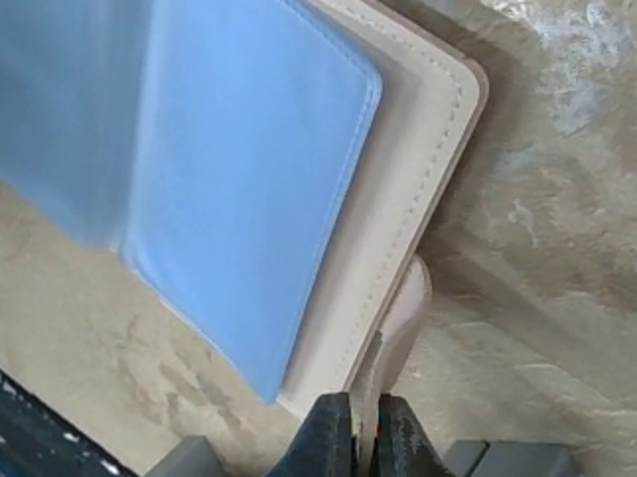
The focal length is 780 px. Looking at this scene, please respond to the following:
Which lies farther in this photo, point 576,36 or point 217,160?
point 217,160

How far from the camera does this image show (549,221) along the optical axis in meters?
0.145

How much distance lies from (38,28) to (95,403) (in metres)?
0.143

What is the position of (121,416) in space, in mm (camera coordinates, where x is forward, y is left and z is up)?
(273, 69, -63)

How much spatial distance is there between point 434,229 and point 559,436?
54 mm

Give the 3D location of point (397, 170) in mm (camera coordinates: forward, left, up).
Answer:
(142, -14, 12)

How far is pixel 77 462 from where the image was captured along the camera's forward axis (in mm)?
306

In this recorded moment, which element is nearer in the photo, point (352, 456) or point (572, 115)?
point (352, 456)

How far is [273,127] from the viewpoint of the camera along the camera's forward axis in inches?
6.03

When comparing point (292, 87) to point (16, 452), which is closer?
point (292, 87)

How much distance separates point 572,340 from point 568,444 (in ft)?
0.092

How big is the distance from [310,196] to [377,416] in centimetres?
4.6

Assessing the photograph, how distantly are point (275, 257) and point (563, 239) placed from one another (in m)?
0.059

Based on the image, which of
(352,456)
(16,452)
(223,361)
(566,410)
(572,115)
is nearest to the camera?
(352,456)

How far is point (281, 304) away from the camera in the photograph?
170mm

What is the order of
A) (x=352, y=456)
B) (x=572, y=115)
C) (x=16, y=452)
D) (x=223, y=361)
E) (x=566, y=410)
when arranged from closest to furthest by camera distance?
1. (x=352, y=456)
2. (x=572, y=115)
3. (x=566, y=410)
4. (x=223, y=361)
5. (x=16, y=452)

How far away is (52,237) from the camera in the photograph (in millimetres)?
244

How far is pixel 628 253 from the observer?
0.453 feet

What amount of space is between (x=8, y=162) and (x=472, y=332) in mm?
132

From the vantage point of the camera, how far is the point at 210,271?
0.600ft

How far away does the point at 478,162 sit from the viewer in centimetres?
14.8

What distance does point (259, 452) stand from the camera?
0.235 metres

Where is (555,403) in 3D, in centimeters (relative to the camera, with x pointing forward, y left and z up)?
(16.2, -5.1, -3.5)
